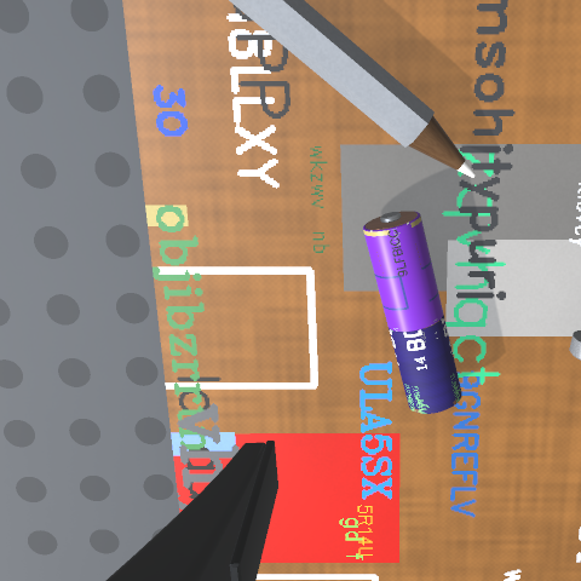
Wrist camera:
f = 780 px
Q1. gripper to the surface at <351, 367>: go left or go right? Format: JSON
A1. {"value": "left"}

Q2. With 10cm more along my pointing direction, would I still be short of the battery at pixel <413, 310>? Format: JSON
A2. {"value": false}

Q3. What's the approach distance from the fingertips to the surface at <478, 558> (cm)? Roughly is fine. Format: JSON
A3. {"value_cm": 8}

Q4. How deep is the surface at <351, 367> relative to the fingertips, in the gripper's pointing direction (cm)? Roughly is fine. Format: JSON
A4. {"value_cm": 8}

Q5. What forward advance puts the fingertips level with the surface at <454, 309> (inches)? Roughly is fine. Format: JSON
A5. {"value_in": 3}

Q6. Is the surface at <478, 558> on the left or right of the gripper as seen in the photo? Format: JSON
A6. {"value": "right"}

